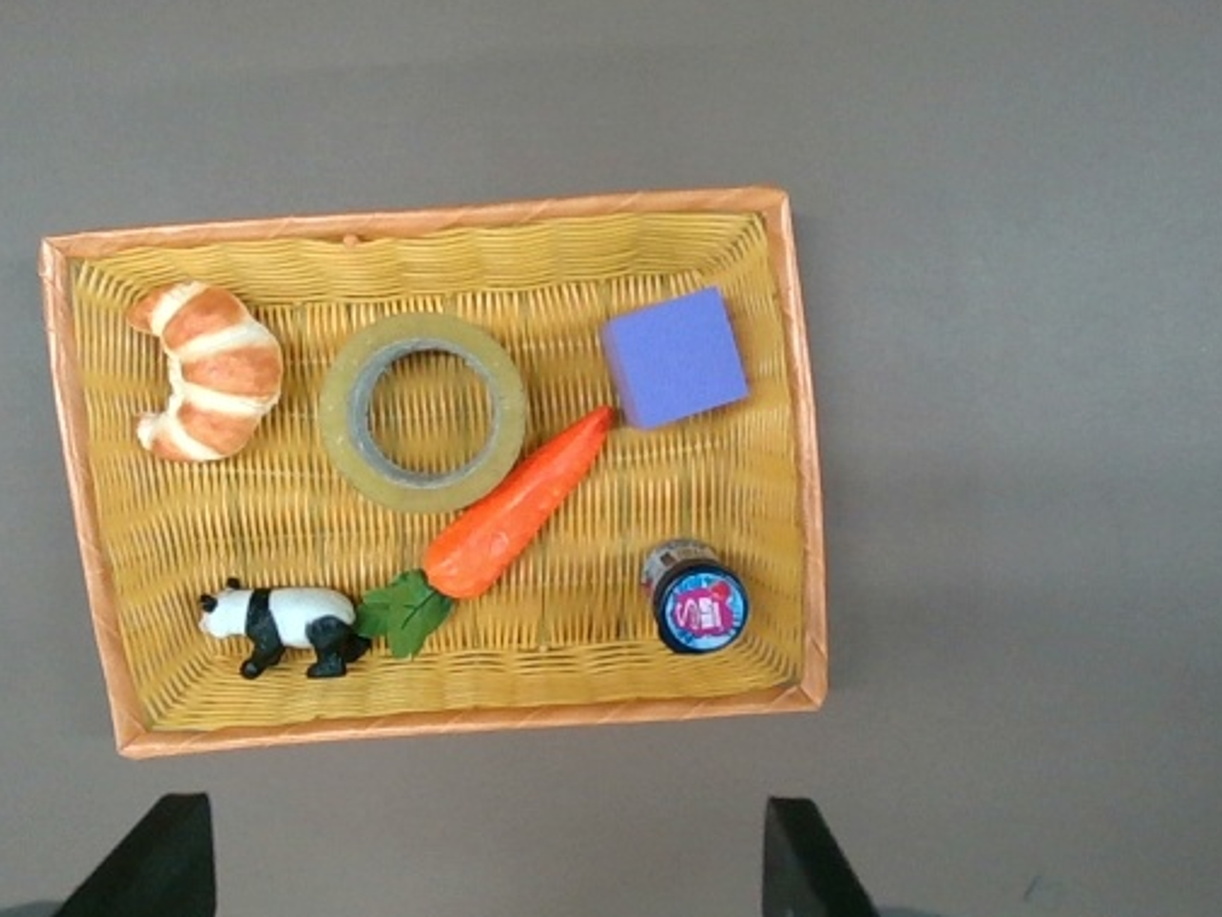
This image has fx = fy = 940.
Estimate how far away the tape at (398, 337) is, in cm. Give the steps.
Actual size ≈ 11.3 cm
Edge pixels: (318, 413), (526, 413)
Size in the image = 526 - 318 = 208 px
Distance = focal length * actual size / size in the image = 940 * 11.3 / 208 = 51.1 cm
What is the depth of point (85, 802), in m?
0.579
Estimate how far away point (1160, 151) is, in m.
0.554
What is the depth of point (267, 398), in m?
0.522
